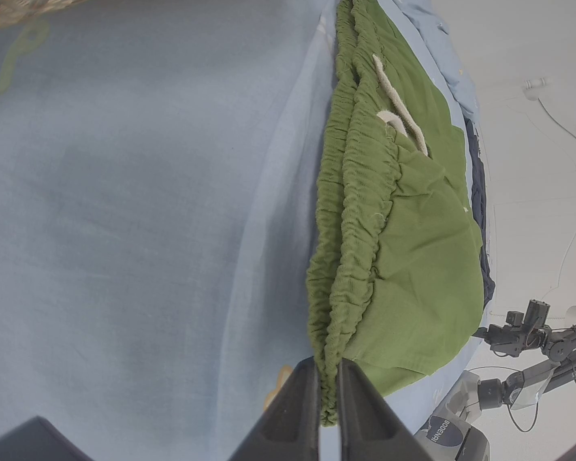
Query: Looking at this photo, what's the depth of point [189, 197]? Tell me briefly.
Result: Looks like 77 mm.
Query: Looking at this photo, what's the depth of point [342, 258]? Tell me briefly.
Result: Looks like 94 mm.
Query: Looking at this photo, what's the depth of point [350, 215]? Tell me briefly.
Result: Looks like 97 mm.
